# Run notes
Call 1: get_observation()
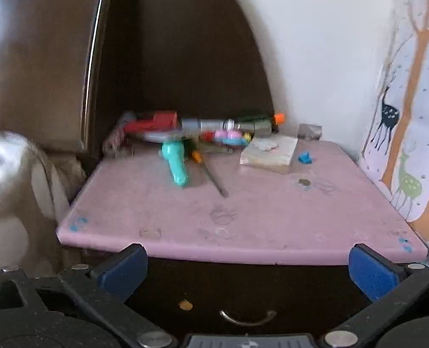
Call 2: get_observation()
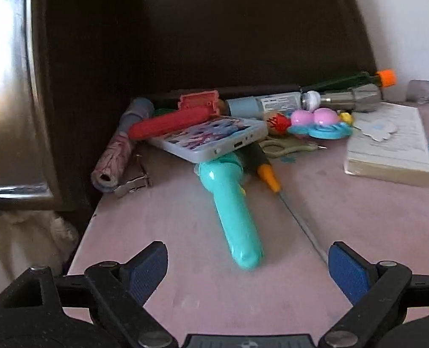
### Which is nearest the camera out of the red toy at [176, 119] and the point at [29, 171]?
The point at [29, 171].

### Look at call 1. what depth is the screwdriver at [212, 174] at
~49.0 cm.

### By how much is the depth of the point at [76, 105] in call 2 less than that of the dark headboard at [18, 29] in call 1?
16.7 cm.

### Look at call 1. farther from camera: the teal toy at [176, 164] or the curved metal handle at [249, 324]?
The teal toy.

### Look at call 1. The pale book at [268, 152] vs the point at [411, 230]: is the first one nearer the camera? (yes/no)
No.

